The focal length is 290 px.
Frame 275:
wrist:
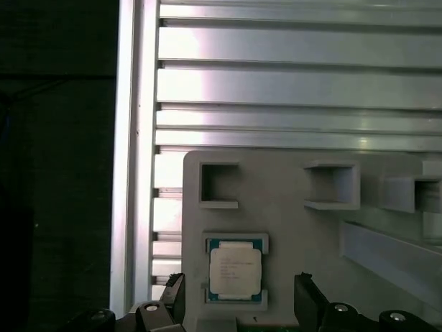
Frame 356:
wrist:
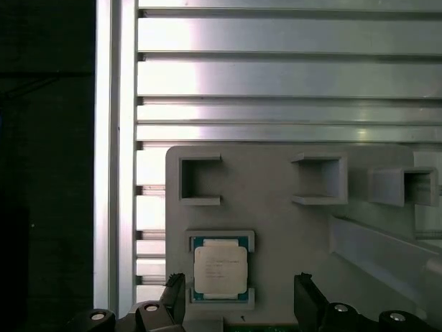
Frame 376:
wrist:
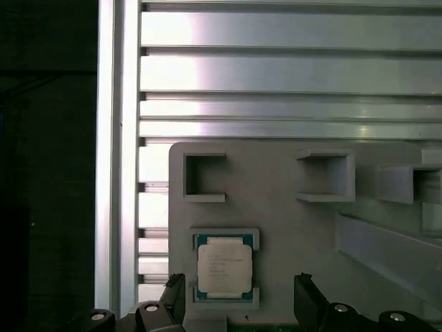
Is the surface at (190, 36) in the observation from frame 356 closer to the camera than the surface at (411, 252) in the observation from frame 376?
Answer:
no
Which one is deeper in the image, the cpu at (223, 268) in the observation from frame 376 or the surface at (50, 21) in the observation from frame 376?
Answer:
the surface at (50, 21) in the observation from frame 376
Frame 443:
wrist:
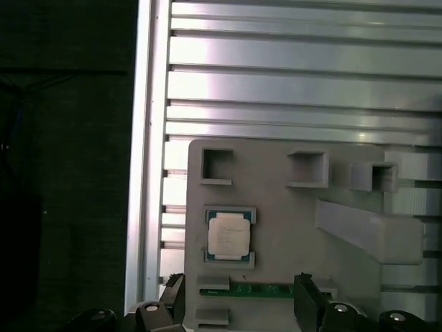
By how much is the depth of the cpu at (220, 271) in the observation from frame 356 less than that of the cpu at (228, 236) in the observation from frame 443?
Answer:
67 mm
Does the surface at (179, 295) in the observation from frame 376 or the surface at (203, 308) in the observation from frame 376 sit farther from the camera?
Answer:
the surface at (203, 308) in the observation from frame 376
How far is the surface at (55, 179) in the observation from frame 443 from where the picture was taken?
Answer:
1157 mm
